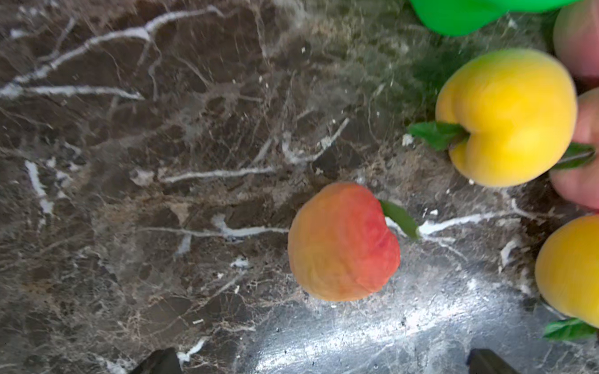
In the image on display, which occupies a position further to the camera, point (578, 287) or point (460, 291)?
point (460, 291)

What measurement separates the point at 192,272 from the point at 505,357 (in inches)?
9.74

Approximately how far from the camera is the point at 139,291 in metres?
0.225

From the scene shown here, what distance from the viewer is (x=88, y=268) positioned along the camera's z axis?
226 millimetres

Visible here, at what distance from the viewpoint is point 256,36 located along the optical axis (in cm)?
23.9

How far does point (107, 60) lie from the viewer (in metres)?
0.238

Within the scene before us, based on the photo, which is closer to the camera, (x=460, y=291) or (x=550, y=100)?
(x=550, y=100)

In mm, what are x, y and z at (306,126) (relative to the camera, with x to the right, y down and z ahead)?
(7, -43, 233)

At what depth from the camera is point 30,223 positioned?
0.229 metres

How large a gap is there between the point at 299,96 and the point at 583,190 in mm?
210

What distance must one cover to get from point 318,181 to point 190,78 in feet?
0.397

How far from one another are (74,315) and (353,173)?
0.728ft

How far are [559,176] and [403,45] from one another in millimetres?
149

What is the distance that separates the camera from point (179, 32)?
0.784 feet

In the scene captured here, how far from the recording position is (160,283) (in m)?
0.225

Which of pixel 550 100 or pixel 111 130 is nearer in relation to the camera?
pixel 550 100

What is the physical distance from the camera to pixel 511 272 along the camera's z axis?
0.225 m

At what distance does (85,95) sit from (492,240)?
32.7cm

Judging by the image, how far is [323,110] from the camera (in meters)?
0.234

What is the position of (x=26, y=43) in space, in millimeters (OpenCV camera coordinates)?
(-199, -98, 239)

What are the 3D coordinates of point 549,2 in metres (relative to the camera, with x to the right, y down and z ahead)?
(0.124, -0.086, 0.140)
